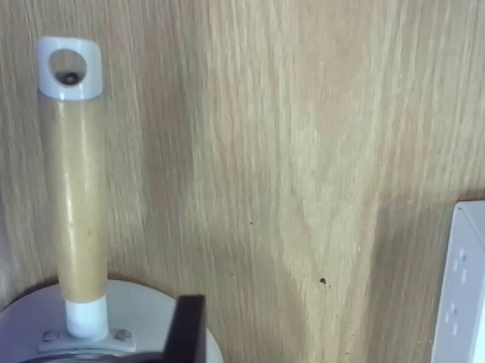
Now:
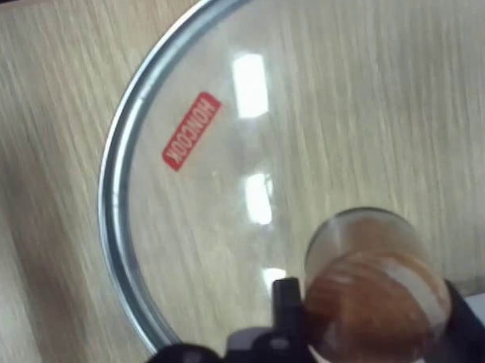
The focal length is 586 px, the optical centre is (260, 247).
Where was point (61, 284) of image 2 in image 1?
[171, 135]
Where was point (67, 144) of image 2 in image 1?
[204, 9]
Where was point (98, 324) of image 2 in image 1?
[195, 174]
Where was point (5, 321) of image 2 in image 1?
[116, 159]
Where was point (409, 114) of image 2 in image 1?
out of view
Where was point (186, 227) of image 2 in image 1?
[287, 103]
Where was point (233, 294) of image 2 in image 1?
[312, 167]
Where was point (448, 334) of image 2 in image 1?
on the gripper
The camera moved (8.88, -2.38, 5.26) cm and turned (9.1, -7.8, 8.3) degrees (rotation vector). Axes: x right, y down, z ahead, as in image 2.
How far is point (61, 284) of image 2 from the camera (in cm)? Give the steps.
Match in image 1: (171, 135)
Lens distortion: small
With the camera's turn undone = (171, 135) rotated by (-9.1, 7.8, -8.3) degrees = (244, 238)
Disparity in x = 244 − 61 = 183 px
Pixels from centre = 244 − 260 = -16 px
Depth = (focal length × move right − pixels from centre × move ahead) / disparity = (586 × 8.88 − (-16) × 5.26) / 183 = (5203.68 − (-84.16)) / 183 = 5287.84 / 183 = 28.9 cm
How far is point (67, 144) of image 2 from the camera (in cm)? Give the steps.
Match in image 1: (204, 9)
Lens distortion: small
With the camera's turn undone = (204, 9) rotated by (-9.1, 7.8, -8.3) degrees = (259, 117)
Disparity in x = 259 − 67 = 192 px
Pixels from centre = 259 − 260 = -1 px
Depth = (focal length × move right − pixels from centre × move ahead) / disparity = (586 × 8.88 − (-1) × 5.26) / 192 = (5203.68 − (-5.26)) / 192 = 5208.94 / 192 = 27.1 cm
